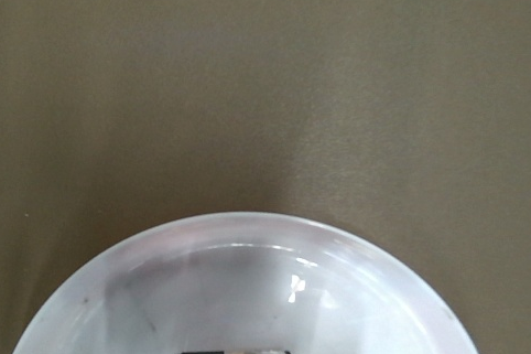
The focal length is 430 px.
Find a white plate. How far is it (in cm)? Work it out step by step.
Location: (227, 279)
Edge pixels: (30, 322), (474, 347)
Span in the image = √((474 − 30)² + (347 − 322)²) = 445 px
Actual span ≈ 15.9 cm
Depth = focal length × actual span ÷ span in the image = 430 × 15.9 ÷ 445 = 15.4 cm
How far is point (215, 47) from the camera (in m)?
0.16
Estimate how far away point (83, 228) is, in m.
0.16
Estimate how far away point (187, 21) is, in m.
0.15
